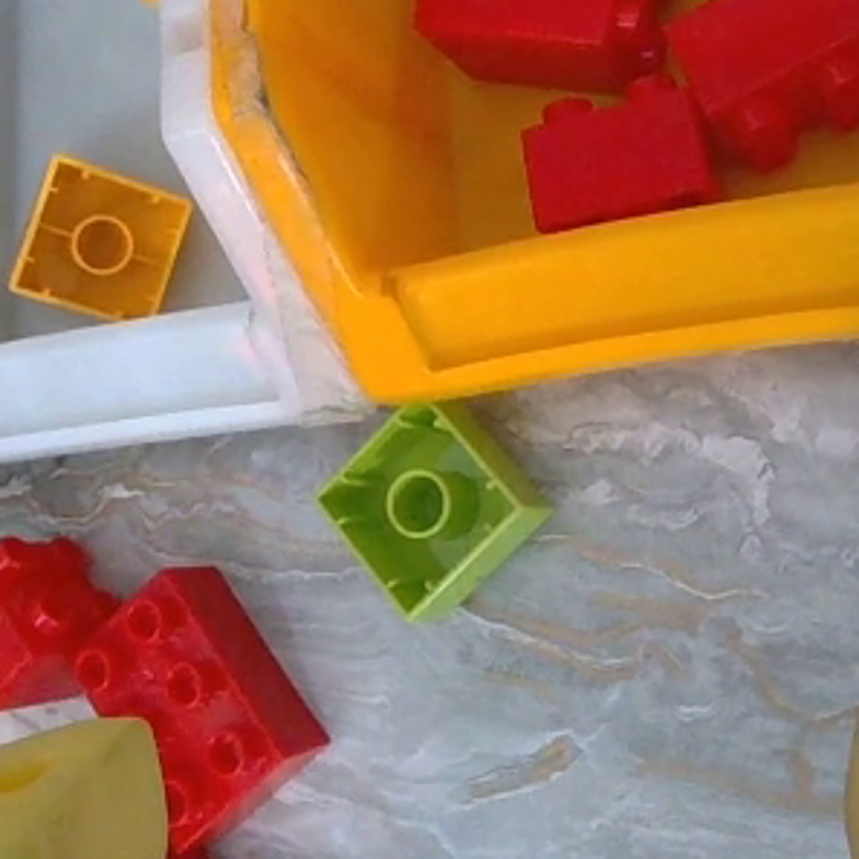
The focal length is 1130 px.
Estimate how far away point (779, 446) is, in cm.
21.4
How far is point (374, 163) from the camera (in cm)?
20.5
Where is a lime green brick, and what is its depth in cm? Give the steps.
Pixel: (429, 504)
Opposite edges: (366, 566), (499, 442)
Apparent size = √((499 - 366)² + (566 - 442)²) = 182 px
True size ≈ 3.5 cm
Distance from the camera = focal length · true size / apparent size = 1130 · 3.5 / 182 = 21.7 cm
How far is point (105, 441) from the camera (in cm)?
23.3
